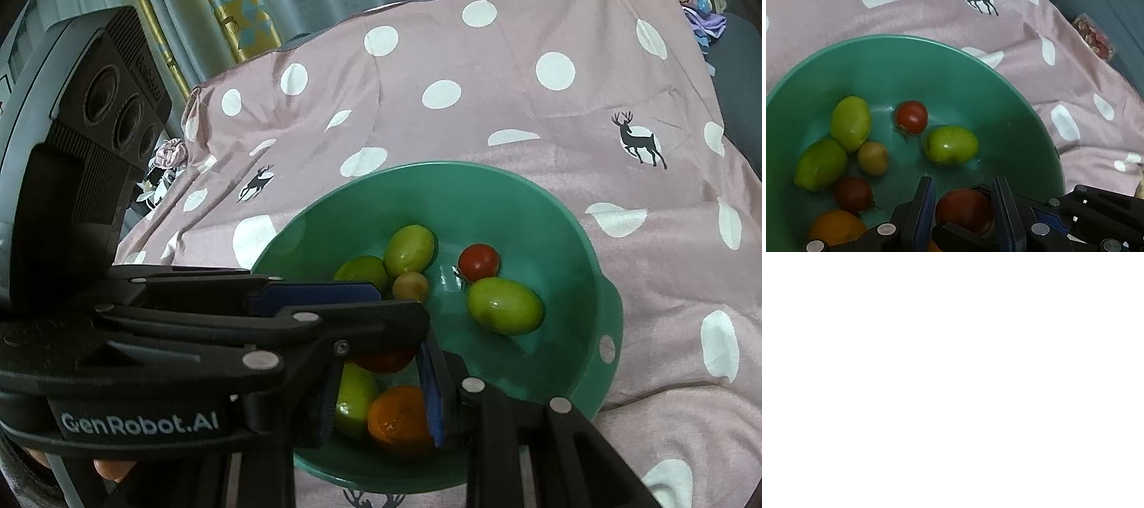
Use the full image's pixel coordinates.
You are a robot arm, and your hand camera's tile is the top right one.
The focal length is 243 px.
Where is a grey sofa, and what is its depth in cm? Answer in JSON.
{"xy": [1142, 1], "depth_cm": 47.8}
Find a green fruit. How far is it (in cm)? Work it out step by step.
Pixel: (952, 144)
Opposite edges: (922, 145), (978, 145)
Span in the image = 978 - 922 = 56 px
Physical span ≈ 5.0 cm
Depth = focal length · physical span / span in the image = 243 · 5.0 / 56 = 21.7 cm
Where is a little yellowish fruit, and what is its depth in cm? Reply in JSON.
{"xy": [873, 158], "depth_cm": 17.5}
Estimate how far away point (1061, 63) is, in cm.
47.4
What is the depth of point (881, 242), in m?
0.070
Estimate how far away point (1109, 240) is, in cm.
6.7
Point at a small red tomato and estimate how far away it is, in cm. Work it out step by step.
Pixel: (910, 116)
Opposite edges: (909, 100), (913, 135)
Span in the image = √((913 - 909)² + (135 - 100)²) = 35 px
Physical span ≈ 3.1 cm
Depth = focal length · physical span / span in the image = 243 · 3.1 / 35 = 21.5 cm
